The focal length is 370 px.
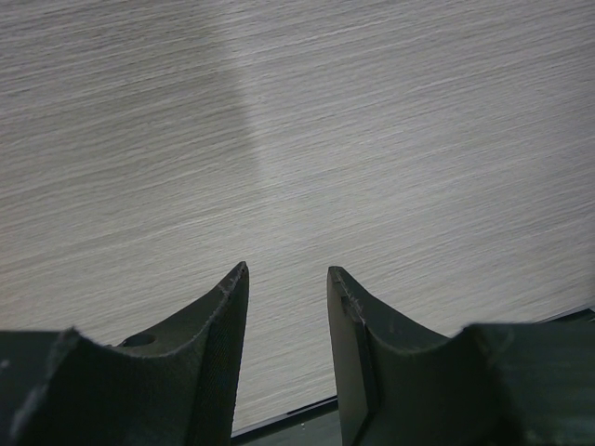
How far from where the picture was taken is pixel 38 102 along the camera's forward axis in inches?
8.95

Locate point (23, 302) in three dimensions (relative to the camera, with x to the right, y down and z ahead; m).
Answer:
(-0.205, 0.058, 0.269)

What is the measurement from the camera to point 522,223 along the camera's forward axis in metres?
0.35

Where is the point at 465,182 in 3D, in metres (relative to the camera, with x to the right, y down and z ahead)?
(0.148, -0.038, 0.321)

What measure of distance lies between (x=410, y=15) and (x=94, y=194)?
259 mm

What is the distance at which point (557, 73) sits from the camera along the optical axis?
30.4 cm

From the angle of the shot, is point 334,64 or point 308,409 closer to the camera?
point 334,64

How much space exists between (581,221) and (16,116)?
1.621 ft

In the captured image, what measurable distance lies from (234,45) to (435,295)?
0.28 meters

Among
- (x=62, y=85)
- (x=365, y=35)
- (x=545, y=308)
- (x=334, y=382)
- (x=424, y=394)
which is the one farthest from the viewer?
(x=545, y=308)

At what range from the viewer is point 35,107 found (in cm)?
22.8

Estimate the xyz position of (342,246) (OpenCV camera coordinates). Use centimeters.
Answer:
(3.8, 1.9, 31.6)

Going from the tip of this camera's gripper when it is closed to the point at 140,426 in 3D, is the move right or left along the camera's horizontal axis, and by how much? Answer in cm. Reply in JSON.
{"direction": "left", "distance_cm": 1.8}

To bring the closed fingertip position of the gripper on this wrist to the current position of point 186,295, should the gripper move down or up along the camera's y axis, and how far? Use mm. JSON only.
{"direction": "down", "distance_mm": 39}

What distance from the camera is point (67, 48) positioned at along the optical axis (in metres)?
0.22

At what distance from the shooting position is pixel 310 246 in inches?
12.15

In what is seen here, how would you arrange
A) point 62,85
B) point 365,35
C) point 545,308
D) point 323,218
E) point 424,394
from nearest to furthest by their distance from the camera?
1. point 424,394
2. point 62,85
3. point 365,35
4. point 323,218
5. point 545,308

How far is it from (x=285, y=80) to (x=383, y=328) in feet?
0.72

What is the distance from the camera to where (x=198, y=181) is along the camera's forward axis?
0.879ft

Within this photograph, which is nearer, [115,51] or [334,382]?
[115,51]

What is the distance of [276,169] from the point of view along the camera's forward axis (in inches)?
10.95

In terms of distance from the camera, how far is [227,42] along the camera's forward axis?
240 mm

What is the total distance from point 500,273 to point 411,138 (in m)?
0.18

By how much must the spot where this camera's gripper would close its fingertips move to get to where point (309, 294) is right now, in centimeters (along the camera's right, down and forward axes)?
(1.3, 4.3, 17.5)

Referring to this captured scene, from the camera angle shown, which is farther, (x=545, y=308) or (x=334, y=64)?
(x=545, y=308)

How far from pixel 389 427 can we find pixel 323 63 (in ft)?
0.80

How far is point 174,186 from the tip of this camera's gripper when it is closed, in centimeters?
15.2
